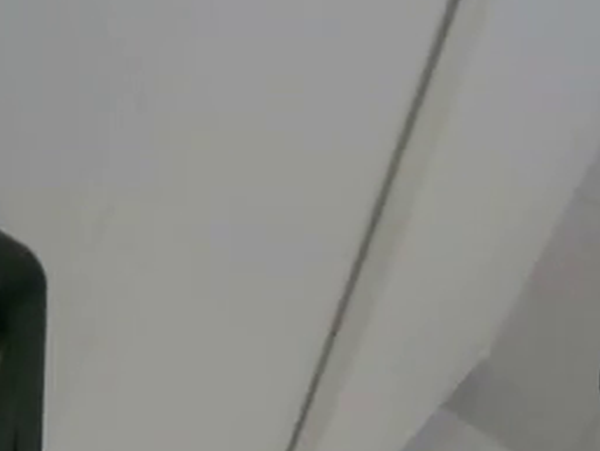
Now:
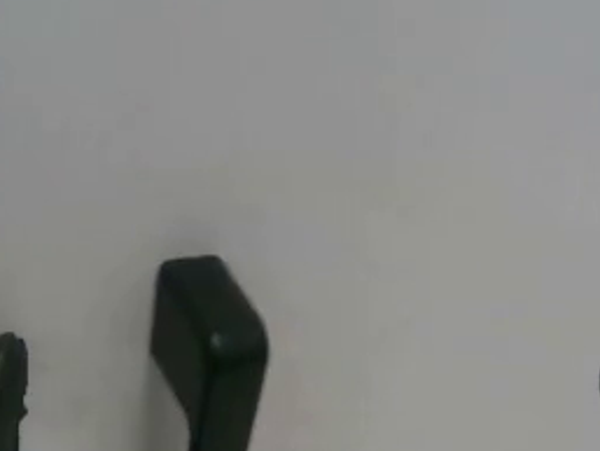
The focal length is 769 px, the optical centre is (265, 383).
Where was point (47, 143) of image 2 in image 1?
out of view
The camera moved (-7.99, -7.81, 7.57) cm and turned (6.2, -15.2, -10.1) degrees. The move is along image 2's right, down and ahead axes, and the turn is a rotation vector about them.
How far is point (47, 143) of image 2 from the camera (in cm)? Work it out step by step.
In image 1: out of view, so can't triangulate
Estimated depth ≈ 13.4 cm
